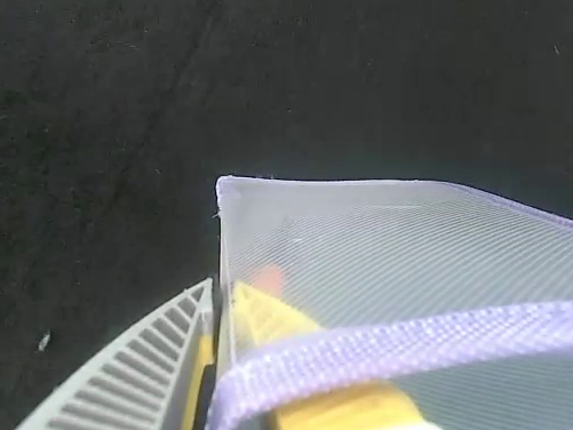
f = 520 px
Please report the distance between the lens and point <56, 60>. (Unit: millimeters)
262
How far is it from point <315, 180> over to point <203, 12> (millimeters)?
109
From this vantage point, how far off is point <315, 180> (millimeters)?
287
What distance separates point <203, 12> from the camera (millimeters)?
278
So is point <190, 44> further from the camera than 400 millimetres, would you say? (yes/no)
no
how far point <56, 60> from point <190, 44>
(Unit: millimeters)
68
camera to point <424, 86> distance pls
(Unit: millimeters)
303
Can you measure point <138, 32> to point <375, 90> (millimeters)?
133
